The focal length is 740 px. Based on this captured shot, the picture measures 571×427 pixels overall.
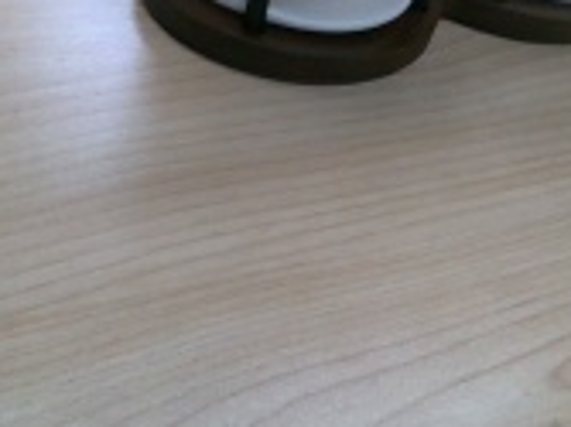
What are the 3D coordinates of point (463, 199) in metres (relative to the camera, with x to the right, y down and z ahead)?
(0.048, -0.004, 0.212)

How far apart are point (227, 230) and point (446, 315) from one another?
0.180 feet

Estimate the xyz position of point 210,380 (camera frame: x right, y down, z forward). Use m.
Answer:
(-0.016, 0.034, 0.155)

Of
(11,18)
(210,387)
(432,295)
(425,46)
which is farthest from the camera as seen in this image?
(425,46)

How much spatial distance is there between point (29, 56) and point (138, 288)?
91mm

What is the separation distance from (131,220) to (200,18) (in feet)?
0.255

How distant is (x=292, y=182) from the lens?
201mm

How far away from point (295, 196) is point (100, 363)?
7.1 cm

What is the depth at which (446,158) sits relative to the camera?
22.2 centimetres

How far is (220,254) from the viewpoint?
7.01 inches

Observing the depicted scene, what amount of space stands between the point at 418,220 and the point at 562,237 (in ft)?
0.130

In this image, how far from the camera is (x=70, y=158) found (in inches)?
7.39

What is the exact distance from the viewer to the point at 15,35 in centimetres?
21.9

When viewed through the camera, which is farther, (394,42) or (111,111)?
(394,42)

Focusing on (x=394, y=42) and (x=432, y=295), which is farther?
(x=394, y=42)

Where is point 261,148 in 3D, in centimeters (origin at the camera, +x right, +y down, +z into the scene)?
(-0.7, -1.8, 20.7)

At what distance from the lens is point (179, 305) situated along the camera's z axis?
6.50 inches

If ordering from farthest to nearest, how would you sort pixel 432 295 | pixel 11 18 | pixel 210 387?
pixel 11 18
pixel 432 295
pixel 210 387

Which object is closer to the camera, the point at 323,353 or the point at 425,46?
the point at 323,353

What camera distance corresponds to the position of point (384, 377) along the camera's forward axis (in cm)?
16.5

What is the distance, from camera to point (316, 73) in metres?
0.230

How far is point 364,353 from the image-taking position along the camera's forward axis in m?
0.168

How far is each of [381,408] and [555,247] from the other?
7.6 centimetres
